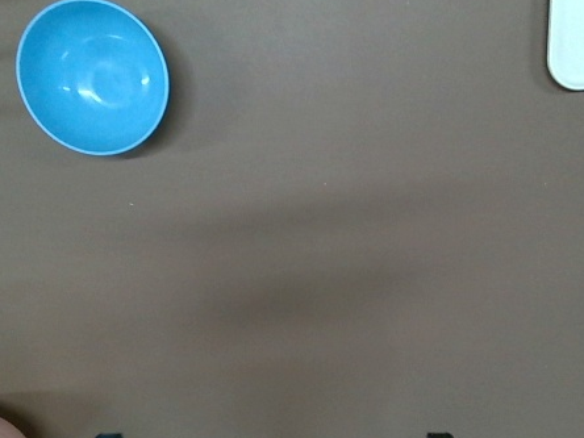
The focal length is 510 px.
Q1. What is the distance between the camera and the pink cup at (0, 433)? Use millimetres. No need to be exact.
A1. 571

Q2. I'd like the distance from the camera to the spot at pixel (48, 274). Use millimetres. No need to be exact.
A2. 566

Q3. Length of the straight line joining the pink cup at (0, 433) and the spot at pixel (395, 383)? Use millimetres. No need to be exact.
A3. 458

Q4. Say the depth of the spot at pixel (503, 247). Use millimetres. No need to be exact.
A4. 551

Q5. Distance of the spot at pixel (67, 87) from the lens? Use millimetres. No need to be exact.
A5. 501

